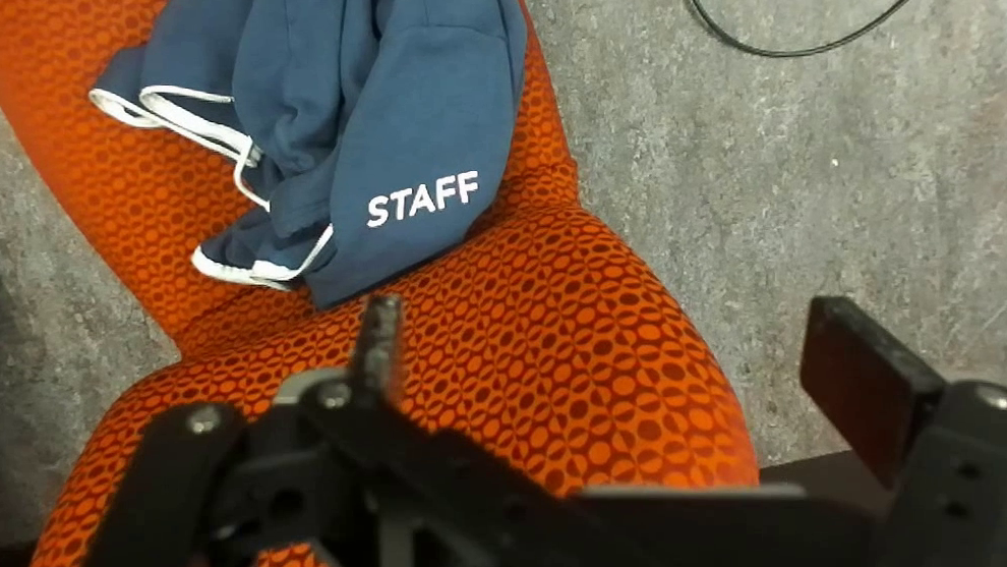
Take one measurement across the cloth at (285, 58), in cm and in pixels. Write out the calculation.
True size ≈ 32.7 cm
Opposite edges: (157, 23), (514, 121)
Size in the image = √((514 − 157)² + (121 − 23)²) = 370 px
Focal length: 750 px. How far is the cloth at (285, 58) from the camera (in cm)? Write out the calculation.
Depth = focal length × true size ÷ size in the image = 750 × 32.7 ÷ 370 = 66.3 cm
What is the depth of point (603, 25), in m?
1.176
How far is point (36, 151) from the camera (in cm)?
72.2
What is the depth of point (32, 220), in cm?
128.4
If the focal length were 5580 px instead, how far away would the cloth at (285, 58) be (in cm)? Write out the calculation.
Depth = focal length × true size ÷ size in the image = 5580 × 32.7 ÷ 370 = 493.2 cm
